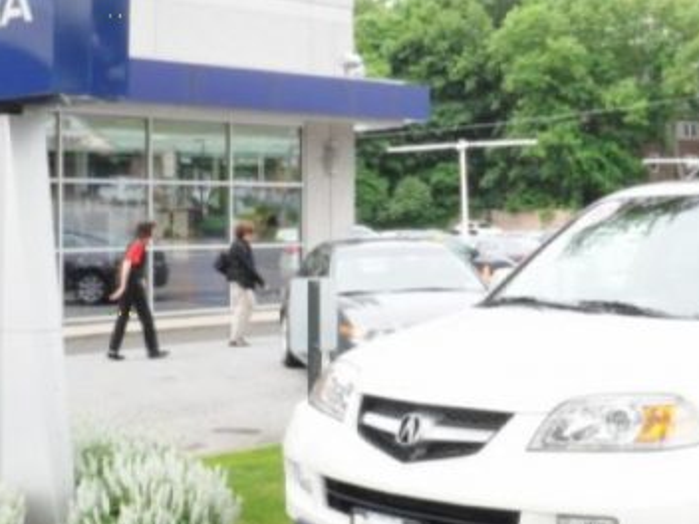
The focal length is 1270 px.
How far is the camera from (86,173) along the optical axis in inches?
796

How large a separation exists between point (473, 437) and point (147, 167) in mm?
17512

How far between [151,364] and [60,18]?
958cm

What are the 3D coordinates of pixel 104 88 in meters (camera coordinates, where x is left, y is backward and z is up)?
(1.06, -5.69, 0.76)

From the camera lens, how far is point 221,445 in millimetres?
9471

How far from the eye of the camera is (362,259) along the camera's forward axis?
12.9m

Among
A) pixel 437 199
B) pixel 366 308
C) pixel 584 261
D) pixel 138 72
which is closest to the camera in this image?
pixel 584 261

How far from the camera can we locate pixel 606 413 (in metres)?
3.84

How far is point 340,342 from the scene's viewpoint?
37.2 feet

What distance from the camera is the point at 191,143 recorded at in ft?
70.6

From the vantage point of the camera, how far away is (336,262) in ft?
42.4

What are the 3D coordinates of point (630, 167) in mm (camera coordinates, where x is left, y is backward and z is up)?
(-15235, -67550, 5113)

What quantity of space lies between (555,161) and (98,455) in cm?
6102

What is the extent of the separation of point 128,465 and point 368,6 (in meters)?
71.9

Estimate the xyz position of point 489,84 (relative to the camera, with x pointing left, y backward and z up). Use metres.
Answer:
(-7.82, -70.30, 9.95)

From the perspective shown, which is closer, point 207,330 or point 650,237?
point 650,237

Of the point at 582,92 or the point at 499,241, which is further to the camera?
the point at 582,92

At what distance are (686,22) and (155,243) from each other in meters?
55.7

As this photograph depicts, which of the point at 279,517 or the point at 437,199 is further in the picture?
the point at 437,199

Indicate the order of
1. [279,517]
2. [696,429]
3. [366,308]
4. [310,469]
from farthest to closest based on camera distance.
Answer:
[366,308] → [279,517] → [310,469] → [696,429]

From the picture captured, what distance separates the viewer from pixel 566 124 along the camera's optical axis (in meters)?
66.0

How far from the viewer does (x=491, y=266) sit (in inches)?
1082

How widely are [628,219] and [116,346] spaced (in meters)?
10.6
